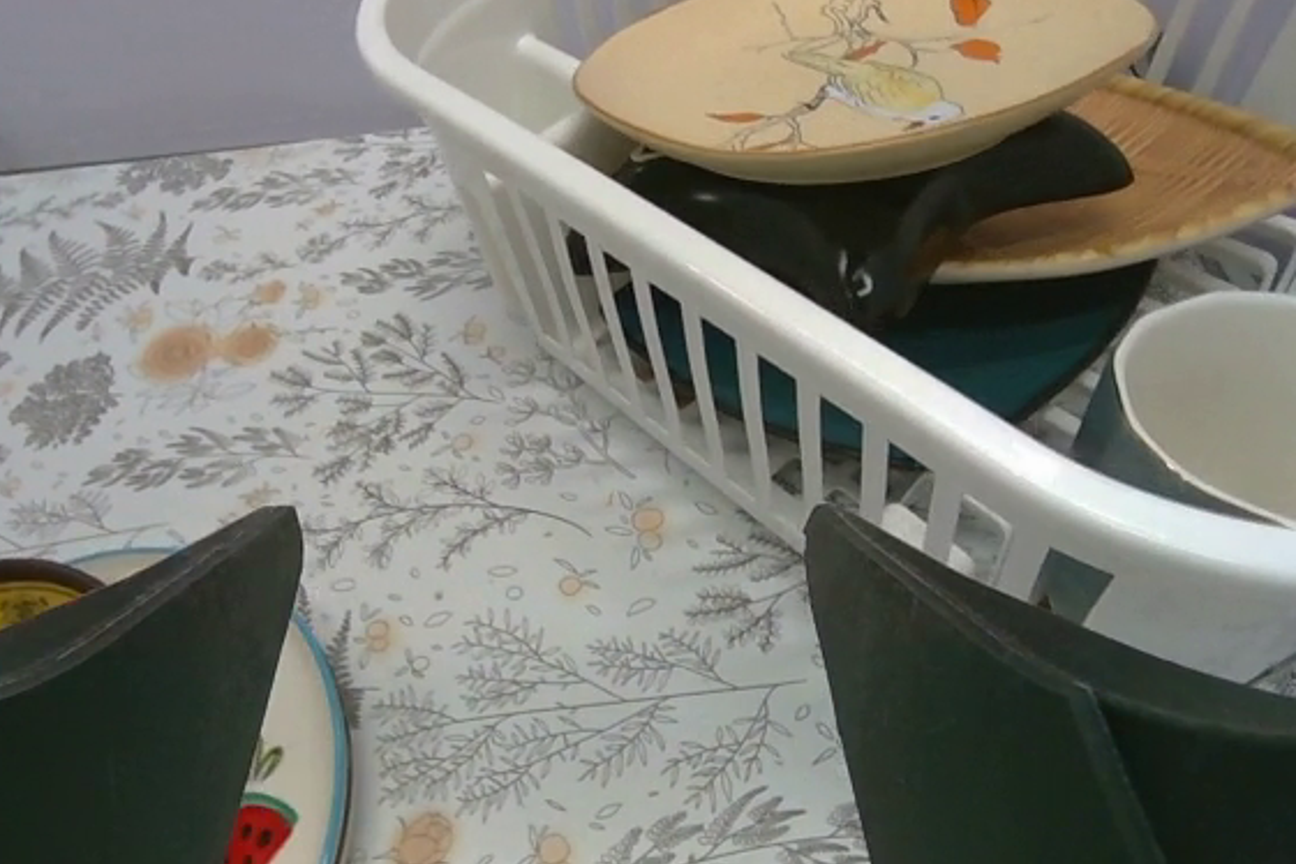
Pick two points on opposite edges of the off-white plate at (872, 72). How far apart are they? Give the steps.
True size ~ 18.5 cm
Edges: (584, 101), (1147, 46)
Apparent size = sqrt((1147 - 584)**2 + (101 - 46)**2) = 566 px
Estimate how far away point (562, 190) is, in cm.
26.2
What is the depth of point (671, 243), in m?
0.235
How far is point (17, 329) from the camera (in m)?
0.509
